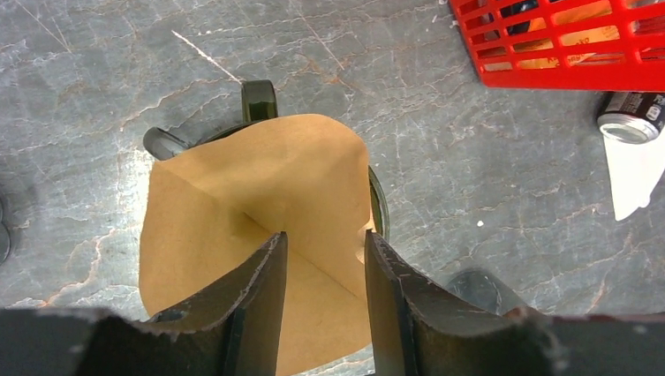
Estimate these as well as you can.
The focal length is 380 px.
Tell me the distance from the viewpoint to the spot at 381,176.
About 36.6 cm.

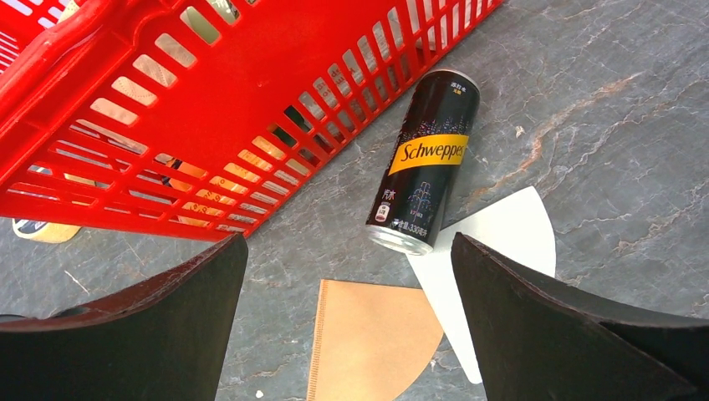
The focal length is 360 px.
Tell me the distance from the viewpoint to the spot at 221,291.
About 12.1 cm.

